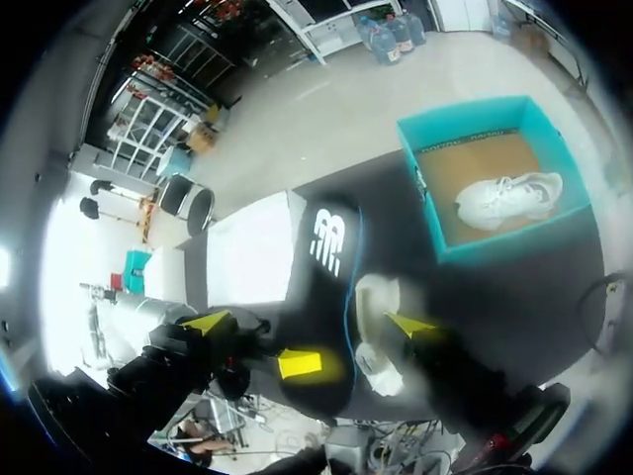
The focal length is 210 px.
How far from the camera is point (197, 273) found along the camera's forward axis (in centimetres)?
88.0

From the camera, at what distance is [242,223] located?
61.3 cm

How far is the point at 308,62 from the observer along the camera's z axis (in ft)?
6.771

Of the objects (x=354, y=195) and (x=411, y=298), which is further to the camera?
(x=354, y=195)

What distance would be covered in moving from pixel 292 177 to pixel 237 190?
730mm

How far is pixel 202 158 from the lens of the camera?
9.419 ft

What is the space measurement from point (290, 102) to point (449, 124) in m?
2.194

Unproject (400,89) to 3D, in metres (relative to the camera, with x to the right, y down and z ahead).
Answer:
(0.778, -1.287, 1.339)

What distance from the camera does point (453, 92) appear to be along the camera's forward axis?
107.7 centimetres

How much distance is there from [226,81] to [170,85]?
219.1 centimetres

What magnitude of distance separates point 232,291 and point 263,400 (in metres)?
1.529

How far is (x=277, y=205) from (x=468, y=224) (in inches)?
18.52

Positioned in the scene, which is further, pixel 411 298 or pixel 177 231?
pixel 177 231

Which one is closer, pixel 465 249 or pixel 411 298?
pixel 465 249

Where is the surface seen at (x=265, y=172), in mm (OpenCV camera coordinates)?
(-432, -642, 1931)

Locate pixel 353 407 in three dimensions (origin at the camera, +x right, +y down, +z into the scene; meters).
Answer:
(0.115, 0.445, 0.411)

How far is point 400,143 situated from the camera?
1279mm

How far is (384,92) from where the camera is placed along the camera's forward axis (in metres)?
1.418

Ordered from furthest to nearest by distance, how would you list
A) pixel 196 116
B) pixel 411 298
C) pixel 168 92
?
pixel 196 116 → pixel 168 92 → pixel 411 298

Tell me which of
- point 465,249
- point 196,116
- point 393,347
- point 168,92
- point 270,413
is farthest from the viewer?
point 196,116

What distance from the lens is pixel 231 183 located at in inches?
86.68

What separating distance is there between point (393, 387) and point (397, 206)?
1.386 ft

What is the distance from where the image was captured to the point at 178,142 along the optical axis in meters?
3.070
